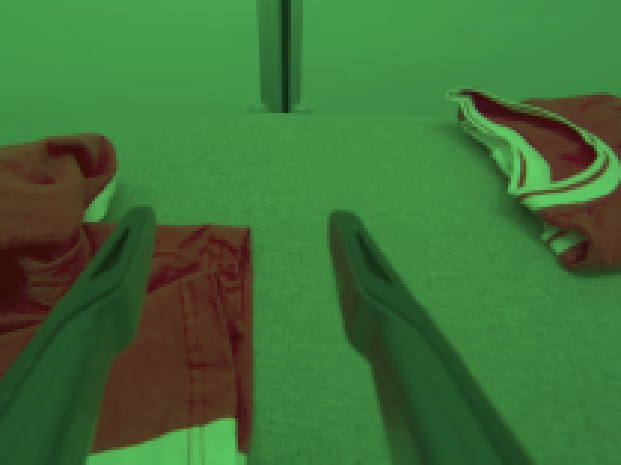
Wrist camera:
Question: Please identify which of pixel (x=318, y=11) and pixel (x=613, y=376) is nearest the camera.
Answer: Of pixel (x=318, y=11) and pixel (x=613, y=376), nearest the camera position is pixel (x=613, y=376).

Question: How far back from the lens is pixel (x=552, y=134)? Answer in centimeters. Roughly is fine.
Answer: Pixel (x=552, y=134) appears at a camera distance of 33cm.

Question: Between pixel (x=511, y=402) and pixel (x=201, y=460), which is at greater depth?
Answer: Measured from the camera, the farther of pixel (x=511, y=402) and pixel (x=201, y=460) is pixel (x=511, y=402).

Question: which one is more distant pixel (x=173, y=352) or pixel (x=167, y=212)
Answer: Checking pixel (x=173, y=352) against pixel (x=167, y=212), the farther from the camera turns out to be pixel (x=167, y=212).

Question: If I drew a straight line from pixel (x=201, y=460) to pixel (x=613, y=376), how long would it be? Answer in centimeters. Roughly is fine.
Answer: Pixel (x=201, y=460) and pixel (x=613, y=376) sit about 17cm from each other.

